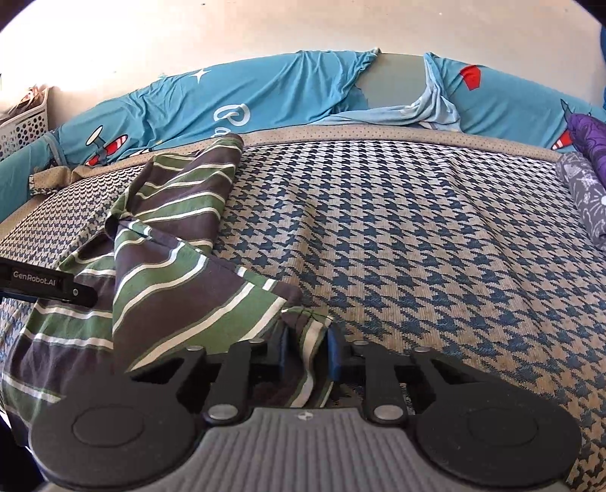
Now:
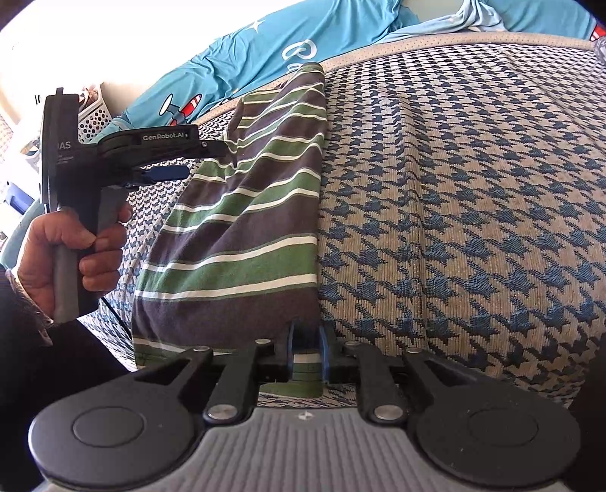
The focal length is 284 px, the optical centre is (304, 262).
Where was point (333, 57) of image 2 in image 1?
[263, 130]
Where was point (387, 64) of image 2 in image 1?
[314, 151]
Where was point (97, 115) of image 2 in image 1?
[35, 122]
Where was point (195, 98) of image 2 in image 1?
[121, 138]
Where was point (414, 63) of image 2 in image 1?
[343, 153]
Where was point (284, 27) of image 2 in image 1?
[225, 83]
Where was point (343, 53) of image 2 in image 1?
[275, 128]
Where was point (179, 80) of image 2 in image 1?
[113, 112]
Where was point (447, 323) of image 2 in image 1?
out of view
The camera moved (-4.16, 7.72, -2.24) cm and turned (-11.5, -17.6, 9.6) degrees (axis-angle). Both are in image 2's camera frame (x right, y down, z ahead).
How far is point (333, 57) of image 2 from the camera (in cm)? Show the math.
Same point in image 1: (263, 130)
Lens distortion: too large to triangulate
Depth by eye ≈ 45.3 cm
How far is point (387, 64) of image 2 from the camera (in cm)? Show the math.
Same point in image 1: (314, 151)
Lens distortion: too large to triangulate
Depth by eye ≈ 36.7 cm
